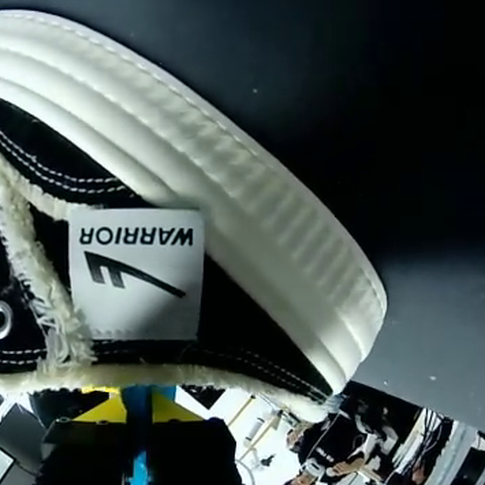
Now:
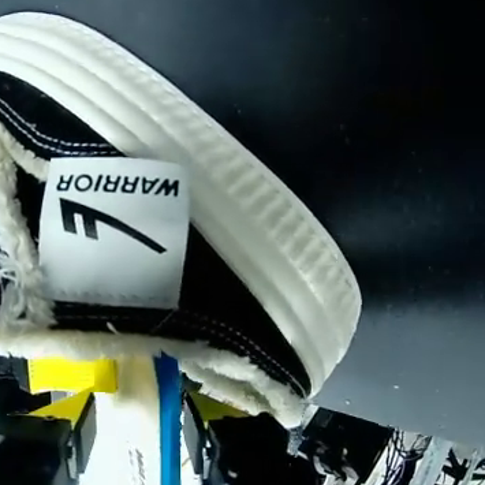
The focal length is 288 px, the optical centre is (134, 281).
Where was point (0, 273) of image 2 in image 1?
[40, 321]
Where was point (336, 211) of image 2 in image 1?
[364, 224]
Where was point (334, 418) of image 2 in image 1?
hidden
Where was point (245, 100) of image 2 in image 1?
[263, 110]
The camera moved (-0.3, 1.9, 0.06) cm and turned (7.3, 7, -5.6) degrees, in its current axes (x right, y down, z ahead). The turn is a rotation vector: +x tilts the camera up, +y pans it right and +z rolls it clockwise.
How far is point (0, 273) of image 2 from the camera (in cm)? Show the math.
Same point in image 1: (40, 321)
Lens distortion: too large to triangulate
Estimated depth ≈ 7.0 cm
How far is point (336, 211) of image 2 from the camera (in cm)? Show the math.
Same point in image 1: (364, 224)
Lens distortion: too large to triangulate
Estimated depth ≈ 6.7 cm
